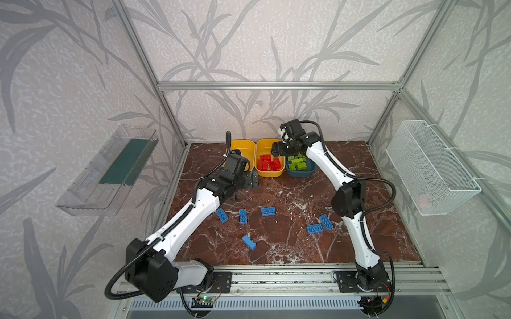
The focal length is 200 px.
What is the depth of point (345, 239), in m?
0.860
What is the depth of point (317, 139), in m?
0.698
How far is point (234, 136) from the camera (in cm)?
124.0
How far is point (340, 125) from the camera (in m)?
1.186
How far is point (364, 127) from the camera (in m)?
1.197
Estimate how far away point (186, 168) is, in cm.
111.3
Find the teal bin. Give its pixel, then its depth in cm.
(306, 173), 107.7 cm
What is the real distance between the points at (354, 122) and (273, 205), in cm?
69.8
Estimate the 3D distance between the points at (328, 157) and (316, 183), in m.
0.422
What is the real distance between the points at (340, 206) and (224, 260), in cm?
52.0
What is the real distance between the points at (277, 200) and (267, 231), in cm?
16.4
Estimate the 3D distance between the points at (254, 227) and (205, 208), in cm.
44.8
